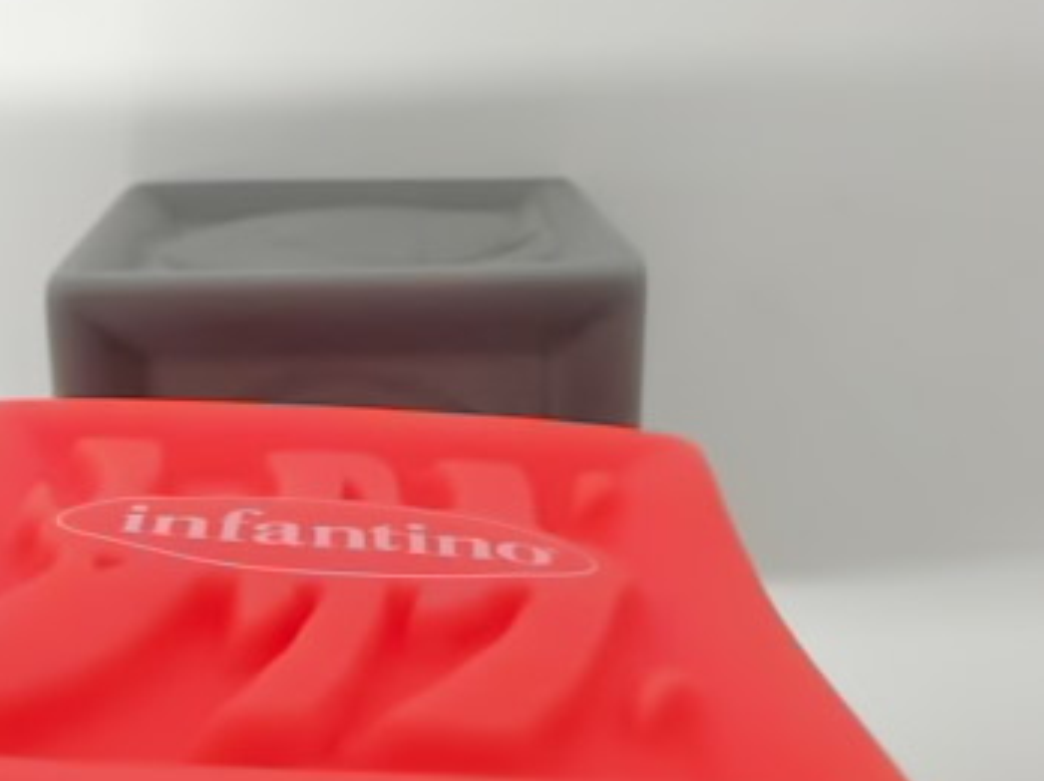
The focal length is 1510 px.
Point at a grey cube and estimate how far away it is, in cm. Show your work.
Position in the image: (489, 297)
Opposite edges: (55, 273), (641, 304)
Size in the image = √((641 - 55)² + (304 - 273)²) = 587 px
True size ≈ 5.3 cm
Distance from the camera = focal length · true size / size in the image = 1510 · 5.3 / 587 = 13.6 cm
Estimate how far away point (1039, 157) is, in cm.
18.2
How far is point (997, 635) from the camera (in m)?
0.200
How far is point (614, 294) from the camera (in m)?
0.135
